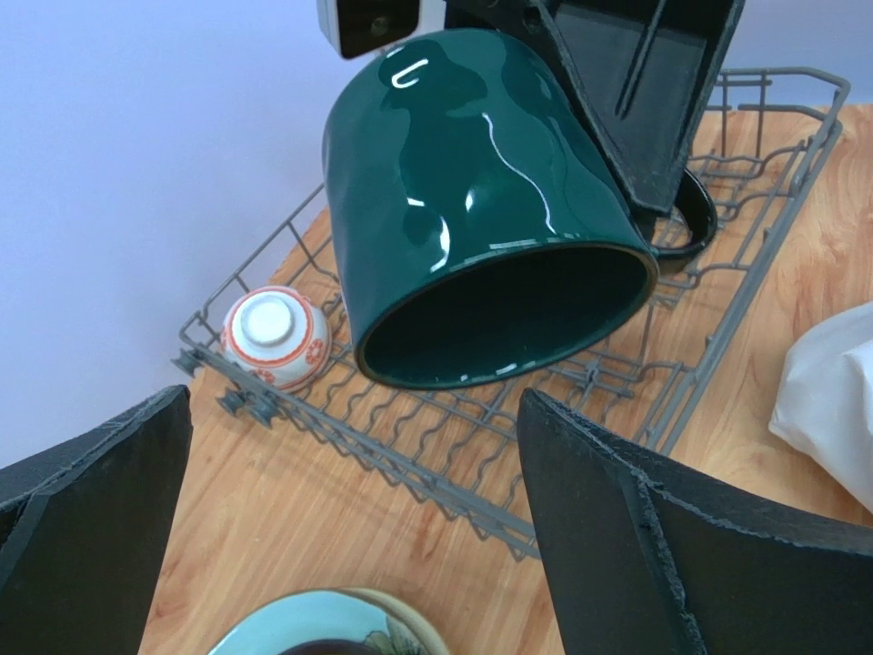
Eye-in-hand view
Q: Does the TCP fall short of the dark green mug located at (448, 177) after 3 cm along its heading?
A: Yep.
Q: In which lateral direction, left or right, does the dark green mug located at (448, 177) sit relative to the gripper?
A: It's right for the dark green mug located at (448, 177).
